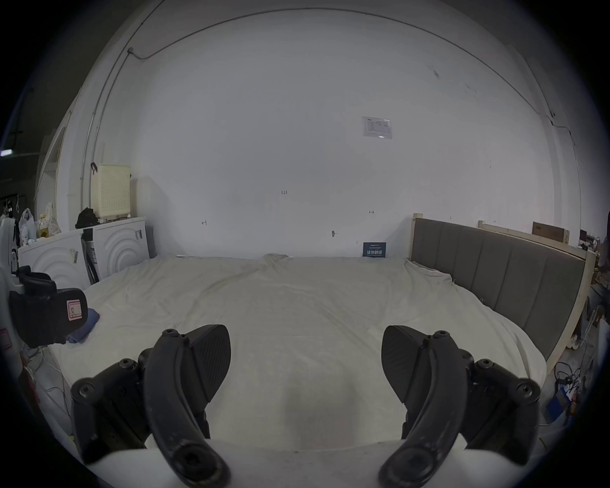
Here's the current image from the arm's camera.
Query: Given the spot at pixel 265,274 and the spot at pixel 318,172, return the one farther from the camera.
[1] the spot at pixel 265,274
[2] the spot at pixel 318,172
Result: 2
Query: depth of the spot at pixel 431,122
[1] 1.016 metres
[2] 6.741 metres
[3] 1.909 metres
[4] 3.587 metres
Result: 1
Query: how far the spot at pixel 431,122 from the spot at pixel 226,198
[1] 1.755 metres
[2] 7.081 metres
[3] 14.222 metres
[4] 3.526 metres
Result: 1
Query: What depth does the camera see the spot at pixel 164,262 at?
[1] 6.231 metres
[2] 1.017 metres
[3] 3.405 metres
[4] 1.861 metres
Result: 2
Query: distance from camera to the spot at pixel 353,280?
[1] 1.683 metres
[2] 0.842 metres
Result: 2
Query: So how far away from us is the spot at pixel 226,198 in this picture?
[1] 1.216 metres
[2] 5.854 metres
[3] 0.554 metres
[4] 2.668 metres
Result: 1
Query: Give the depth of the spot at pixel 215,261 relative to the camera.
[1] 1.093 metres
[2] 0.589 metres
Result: 1
